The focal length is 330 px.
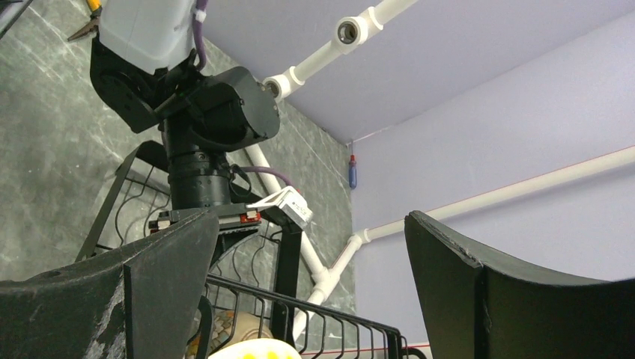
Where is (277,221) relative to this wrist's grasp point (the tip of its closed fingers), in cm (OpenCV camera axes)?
(-4.6, 2.9, 21.4)

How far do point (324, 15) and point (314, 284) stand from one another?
1.725ft

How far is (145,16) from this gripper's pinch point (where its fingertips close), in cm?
20.1

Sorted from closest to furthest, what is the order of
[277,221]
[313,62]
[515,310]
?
[515,310]
[277,221]
[313,62]

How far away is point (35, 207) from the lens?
1.134 feet

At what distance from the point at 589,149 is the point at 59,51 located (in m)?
0.852

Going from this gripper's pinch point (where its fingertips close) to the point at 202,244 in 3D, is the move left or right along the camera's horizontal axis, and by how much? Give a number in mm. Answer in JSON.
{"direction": "left", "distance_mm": 43}

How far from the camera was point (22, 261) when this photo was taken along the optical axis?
1.062ft

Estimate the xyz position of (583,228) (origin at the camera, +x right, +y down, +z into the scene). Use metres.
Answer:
(0.441, 0.086, 0.544)

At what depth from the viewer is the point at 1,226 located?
1.049ft

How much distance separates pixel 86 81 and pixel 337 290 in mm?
577

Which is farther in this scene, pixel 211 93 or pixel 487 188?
pixel 487 188

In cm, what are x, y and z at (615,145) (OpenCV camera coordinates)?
(51.3, -5.7, 56.5)

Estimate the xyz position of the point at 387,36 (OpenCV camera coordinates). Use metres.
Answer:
(0.132, -0.292, 0.666)

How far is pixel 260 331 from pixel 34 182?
30.5 centimetres

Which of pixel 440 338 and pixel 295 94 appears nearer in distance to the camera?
pixel 440 338

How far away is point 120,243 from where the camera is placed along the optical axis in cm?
39.8

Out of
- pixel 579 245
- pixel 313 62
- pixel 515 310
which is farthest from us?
pixel 579 245

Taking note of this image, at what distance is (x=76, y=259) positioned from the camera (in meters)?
0.346

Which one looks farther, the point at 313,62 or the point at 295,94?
the point at 295,94

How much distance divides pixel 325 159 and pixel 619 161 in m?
0.578

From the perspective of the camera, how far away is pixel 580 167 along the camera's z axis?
56.6 centimetres

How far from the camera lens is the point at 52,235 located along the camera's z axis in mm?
349

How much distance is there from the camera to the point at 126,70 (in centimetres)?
26.3

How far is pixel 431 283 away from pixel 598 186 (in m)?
0.622

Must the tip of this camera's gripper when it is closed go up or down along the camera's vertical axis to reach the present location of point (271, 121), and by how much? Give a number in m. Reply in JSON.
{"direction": "up", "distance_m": 0.070}

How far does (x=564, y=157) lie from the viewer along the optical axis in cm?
60.7
